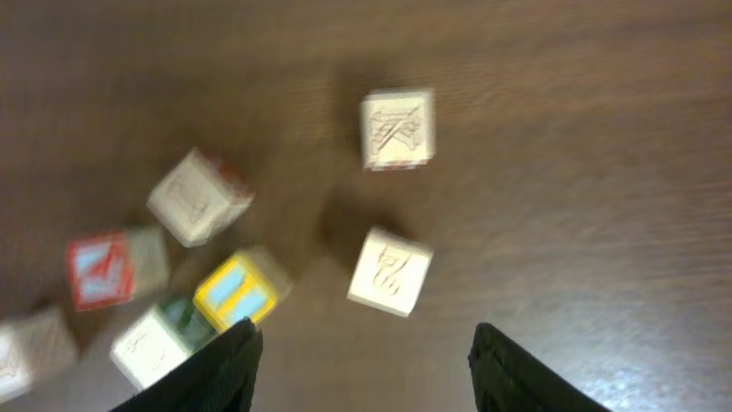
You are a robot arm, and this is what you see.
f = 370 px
- Would you say the surface at (311, 192) sits under 9cm away from the camera?
= No.
- At what distance from the camera does the surface at (606, 365) appear, in centimeters?
= 19.7
- Please identify which of the surface at (431, 248) and the surface at (241, 300) is nearest the camera.
= surface at (241, 300)
